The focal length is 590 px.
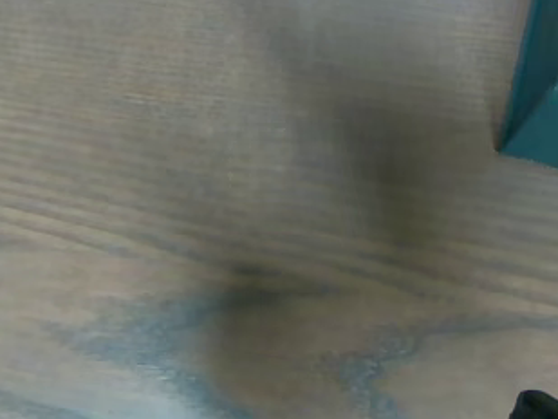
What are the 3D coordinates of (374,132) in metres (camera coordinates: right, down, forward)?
(0.043, -0.035, 0.275)

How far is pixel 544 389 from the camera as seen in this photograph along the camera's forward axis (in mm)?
239

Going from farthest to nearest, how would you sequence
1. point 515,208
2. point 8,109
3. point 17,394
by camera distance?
1. point 8,109
2. point 515,208
3. point 17,394

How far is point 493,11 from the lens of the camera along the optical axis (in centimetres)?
29.4

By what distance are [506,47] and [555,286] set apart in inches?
4.49

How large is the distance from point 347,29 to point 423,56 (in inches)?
1.53

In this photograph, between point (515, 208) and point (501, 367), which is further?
point (515, 208)

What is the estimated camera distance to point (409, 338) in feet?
0.806

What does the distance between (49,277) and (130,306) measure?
41mm

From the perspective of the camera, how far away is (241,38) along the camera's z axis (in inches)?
11.50

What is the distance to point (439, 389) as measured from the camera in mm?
239

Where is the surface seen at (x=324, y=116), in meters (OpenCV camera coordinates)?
(0.020, -0.043, 0.278)

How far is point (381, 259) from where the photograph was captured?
0.256 meters

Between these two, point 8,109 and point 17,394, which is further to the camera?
point 8,109

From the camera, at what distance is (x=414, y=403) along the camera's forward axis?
0.780ft

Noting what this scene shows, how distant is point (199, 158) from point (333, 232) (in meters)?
0.071

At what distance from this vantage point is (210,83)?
285 millimetres

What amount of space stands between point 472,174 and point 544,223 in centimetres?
3.6

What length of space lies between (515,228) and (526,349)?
5.1 centimetres

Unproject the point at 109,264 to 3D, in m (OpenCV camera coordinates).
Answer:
(-0.077, 0.025, 0.258)

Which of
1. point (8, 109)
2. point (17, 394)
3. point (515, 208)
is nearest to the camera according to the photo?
point (17, 394)

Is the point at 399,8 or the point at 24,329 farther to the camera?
the point at 399,8

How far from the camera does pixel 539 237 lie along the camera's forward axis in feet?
0.846
